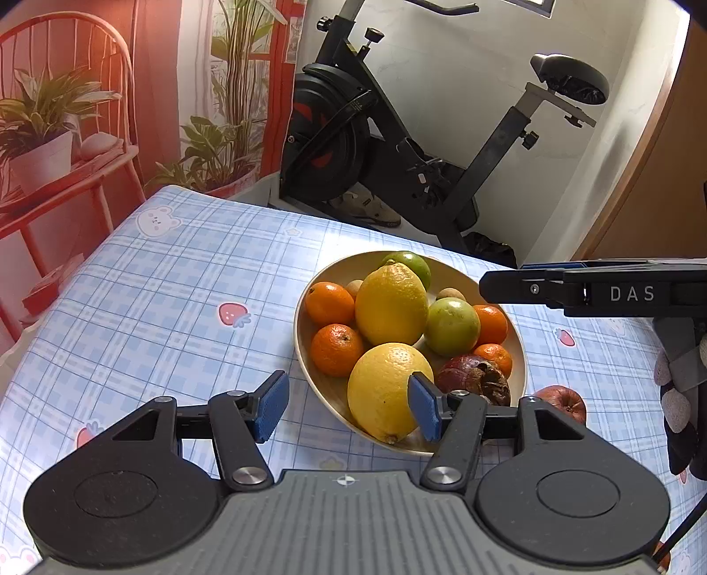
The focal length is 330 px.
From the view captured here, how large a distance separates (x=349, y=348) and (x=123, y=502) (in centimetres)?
18.1

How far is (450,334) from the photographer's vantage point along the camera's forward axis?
0.776 feet

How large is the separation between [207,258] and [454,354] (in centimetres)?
24.1

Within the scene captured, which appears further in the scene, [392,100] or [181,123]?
[392,100]

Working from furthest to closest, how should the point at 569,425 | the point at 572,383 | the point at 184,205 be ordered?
the point at 184,205 > the point at 572,383 > the point at 569,425

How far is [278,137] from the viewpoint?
0.929 m

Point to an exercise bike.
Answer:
(398, 146)

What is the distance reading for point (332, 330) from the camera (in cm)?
22.5

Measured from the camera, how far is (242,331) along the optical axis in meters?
0.252

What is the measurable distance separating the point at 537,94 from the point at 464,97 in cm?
40.7

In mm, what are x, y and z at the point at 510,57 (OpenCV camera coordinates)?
(537, -787, 768)

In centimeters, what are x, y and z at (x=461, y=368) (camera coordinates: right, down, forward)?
(7.4, 4.6, 20.0)

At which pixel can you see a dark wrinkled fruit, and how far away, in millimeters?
[477, 381], 185 millimeters

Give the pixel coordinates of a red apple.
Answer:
(561, 400)

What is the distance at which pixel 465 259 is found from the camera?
1.273ft

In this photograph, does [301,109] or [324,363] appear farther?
[301,109]

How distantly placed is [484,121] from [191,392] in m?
1.177

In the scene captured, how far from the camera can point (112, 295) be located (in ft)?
0.811

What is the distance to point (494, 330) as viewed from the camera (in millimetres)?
258

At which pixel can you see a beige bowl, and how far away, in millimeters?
(309, 354), 226 millimeters

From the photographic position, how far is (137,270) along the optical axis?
0.273m
